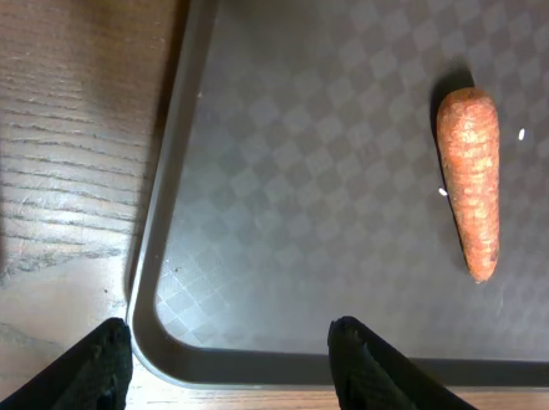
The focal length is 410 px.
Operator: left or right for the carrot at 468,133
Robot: Right.
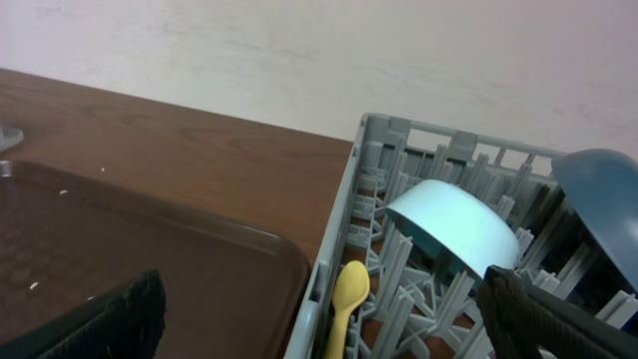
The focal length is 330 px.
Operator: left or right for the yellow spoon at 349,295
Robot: Right.
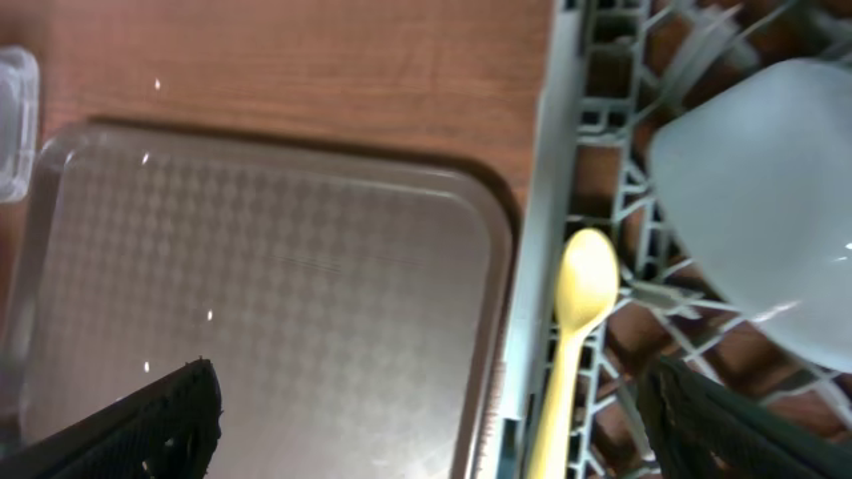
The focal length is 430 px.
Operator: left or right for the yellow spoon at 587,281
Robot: Right.
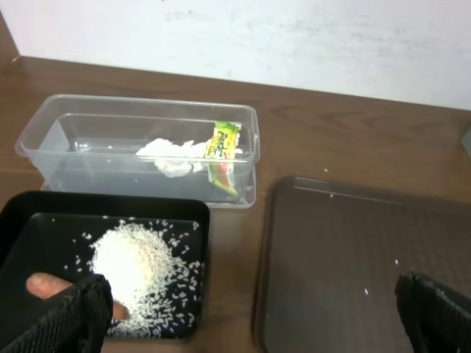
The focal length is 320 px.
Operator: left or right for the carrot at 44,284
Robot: Left.
